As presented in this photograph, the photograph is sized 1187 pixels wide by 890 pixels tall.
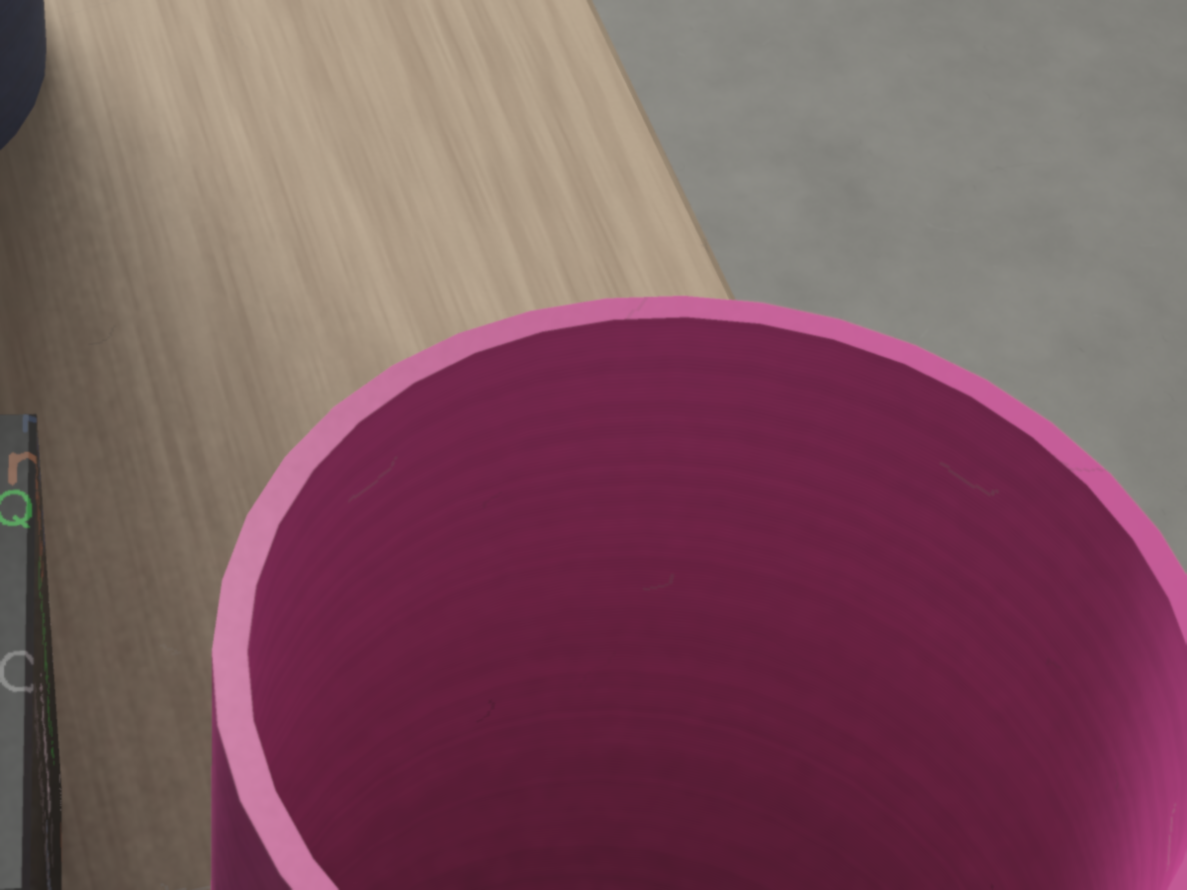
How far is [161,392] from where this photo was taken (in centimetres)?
39.8

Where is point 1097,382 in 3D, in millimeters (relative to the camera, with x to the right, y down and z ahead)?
(279, -35, 1481)

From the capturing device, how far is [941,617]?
28.1 centimetres

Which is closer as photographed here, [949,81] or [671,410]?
[671,410]

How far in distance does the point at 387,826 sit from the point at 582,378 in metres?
0.070

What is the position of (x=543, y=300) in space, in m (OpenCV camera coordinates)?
(-0.008, -0.023, 0.420)

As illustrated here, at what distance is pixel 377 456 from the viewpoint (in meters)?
0.256

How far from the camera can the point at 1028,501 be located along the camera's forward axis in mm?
262

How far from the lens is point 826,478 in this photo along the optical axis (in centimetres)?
27.7

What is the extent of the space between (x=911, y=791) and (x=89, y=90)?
0.208 m

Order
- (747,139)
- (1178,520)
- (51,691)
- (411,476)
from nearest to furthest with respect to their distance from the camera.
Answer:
(411,476), (51,691), (1178,520), (747,139)

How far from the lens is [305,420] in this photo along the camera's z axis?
39.7 cm

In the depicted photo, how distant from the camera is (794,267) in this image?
151.7 cm

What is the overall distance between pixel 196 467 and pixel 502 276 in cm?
6.3

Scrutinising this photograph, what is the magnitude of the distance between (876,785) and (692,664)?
25 millimetres

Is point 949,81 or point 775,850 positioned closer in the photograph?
point 775,850

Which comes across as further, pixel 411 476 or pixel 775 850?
pixel 775 850

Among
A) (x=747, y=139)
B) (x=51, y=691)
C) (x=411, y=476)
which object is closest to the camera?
(x=411, y=476)

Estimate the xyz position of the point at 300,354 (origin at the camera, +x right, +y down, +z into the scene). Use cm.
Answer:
(-4.5, -1.4, 40.6)

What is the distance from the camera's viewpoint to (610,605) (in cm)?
29.6

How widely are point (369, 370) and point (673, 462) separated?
0.438 feet

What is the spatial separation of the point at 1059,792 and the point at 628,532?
5.3 centimetres

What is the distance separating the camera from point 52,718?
321 mm
